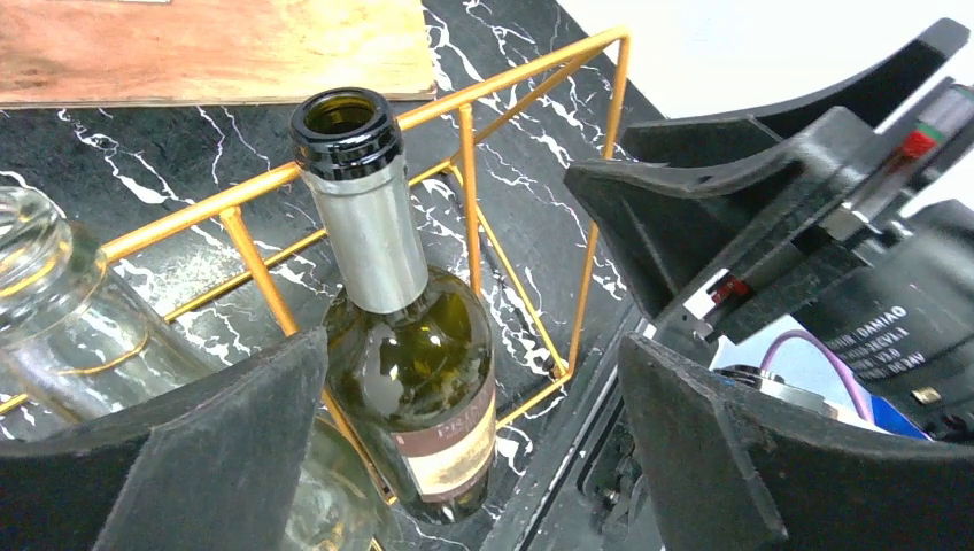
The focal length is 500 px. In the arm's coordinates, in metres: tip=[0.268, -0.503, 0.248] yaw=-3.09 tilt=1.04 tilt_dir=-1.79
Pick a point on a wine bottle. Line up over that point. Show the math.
Wine bottle: pixel (410, 370)
Going straight down, the gripper lands at: (425, 337)
Offset right in the picture: about -0.005 m
Offset up in the picture: about -0.012 m
Picture right, in the arm's axes = (cos(yaw), sin(yaw)) = (cos(-3.09), sin(-3.09)) = (-0.999, -0.052)
Picture up, in the arm's axes = (-sin(yaw), cos(yaw)) = (0.052, -0.999)
Move = offset right * picture right + offset up * picture up = -0.005 * (-0.999, -0.052) + (-0.012) * (0.052, -0.999) = (0.004, 0.012) m
Target = tip + move = (0.268, -0.503) + (0.004, 0.012) = (0.272, -0.491) m
Length of the move = sqrt(0.004^2 + 0.012^2) = 0.013 m
Lined up before the move (within 0.02 m)? 0.013 < 0.02, so yes
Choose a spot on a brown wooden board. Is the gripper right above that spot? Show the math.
Brown wooden board: pixel (184, 52)
Going straight down, the gripper lands at: (425, 337)
Offset right in the picture: about -0.105 m
Offset up in the picture: about 0.176 m
Picture right, in the arm's axes = (cos(yaw), sin(yaw)) = (cos(-3.09), sin(-3.09)) = (-0.999, -0.052)
Picture up, in the arm's axes = (-sin(yaw), cos(yaw)) = (0.052, -0.999)
Move = offset right * picture right + offset up * picture up = -0.105 * (-0.999, -0.052) + 0.176 * (0.052, -0.999) = (0.114, -0.170) m
Target = tip + move = (0.268, -0.503) + (0.114, -0.170) = (0.382, -0.673) m
Length of the move = sqrt(0.114^2 + (-0.170)^2) = 0.205 m
Lined up (within 0.02 m)? 0.205 >= 0.02, so no
